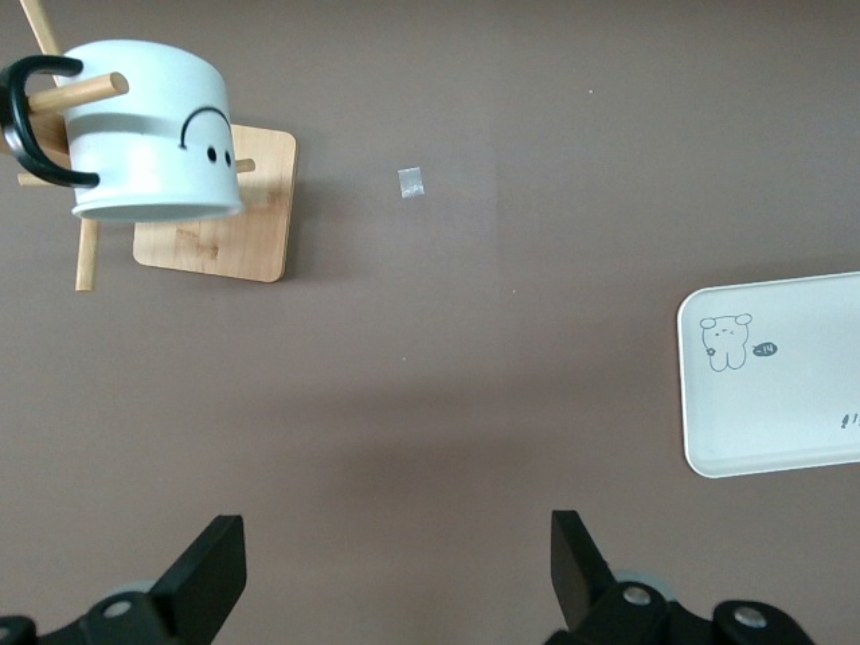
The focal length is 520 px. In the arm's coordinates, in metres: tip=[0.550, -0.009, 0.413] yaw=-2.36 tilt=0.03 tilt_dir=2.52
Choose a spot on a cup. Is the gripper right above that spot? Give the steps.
Cup: at (151, 148)
Spot straight below the gripper: (423, 341)
Offset right in the image ≈ -0.138 m
Offset up in the image ≈ 0.147 m
Image right, in the arm's axes = (cos(yaw), sin(yaw)) = (cos(-2.36), sin(-2.36)) = (-0.710, -0.704)
Image up, in the arm's axes = (-sin(yaw), cos(yaw)) = (0.704, -0.710)
Move = offset right × image right + offset up × image up = -0.138 × (-0.710, -0.704) + 0.147 × (0.704, -0.710) = (0.201, -0.007) m
Goal = tip + move = (0.550, -0.009) + (0.201, -0.007) = (0.751, -0.016) m
Distance to move = √(0.201² + (-0.007)²) = 0.201 m
Lined up (within 0.02 m)? 0.201 ≥ 0.02, so no
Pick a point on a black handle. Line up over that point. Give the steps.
Black handle: at (43, 168)
Spot straight below the gripper: (423, 341)
Offset right in the image ≈ -0.175 m
Offset up in the image ≈ 0.132 m
Image right, in the arm's axes = (cos(yaw), sin(yaw)) = (cos(-2.36), sin(-2.36)) = (-0.710, -0.704)
Image up, in the arm's axes = (-sin(yaw), cos(yaw)) = (0.704, -0.710)
Move = offset right × image right + offset up × image up = -0.175 × (-0.710, -0.704) + 0.132 × (0.704, -0.710) = (0.217, 0.029) m
Goal = tip + move = (0.550, -0.009) + (0.217, 0.029) = (0.767, 0.020) m
Distance to move = √(0.217² + 0.029²) = 0.219 m
Lined up before moving (within 0.02 m)? 0.219 ≥ 0.02, so no
